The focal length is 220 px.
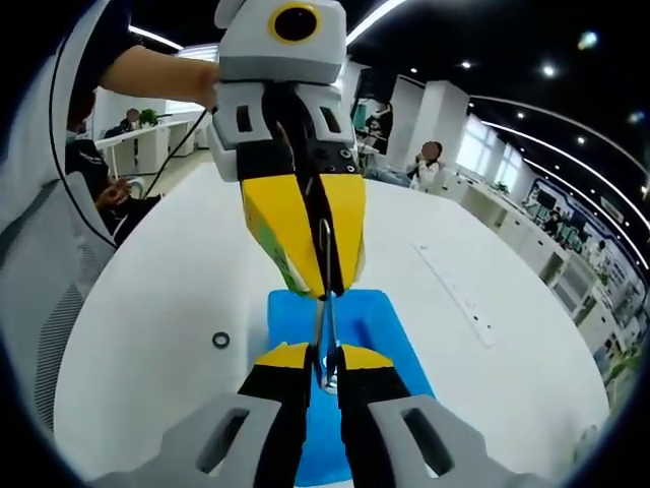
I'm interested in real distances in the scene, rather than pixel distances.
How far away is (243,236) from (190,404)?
26.8 cm

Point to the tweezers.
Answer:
[325, 316]

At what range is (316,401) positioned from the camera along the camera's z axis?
0.510ft

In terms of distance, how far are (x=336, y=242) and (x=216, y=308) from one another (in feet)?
0.66

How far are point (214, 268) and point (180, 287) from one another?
56 millimetres

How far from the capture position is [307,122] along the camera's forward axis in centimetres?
9.9

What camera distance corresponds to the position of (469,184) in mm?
2536

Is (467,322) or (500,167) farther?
(500,167)

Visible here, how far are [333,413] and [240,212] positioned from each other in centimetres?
37.7

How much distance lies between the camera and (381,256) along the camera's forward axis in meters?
0.38

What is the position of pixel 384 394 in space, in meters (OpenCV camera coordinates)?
(0.020, 0.051, 0.060)

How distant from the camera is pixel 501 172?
13.897 feet

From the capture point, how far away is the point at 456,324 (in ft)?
0.88

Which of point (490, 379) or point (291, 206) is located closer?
point (291, 206)

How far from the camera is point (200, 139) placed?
11.388ft

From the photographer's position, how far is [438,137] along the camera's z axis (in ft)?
11.21

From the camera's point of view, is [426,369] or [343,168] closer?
[343,168]

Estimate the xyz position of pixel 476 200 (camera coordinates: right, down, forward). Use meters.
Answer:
(2.138, -0.687, 2.472)
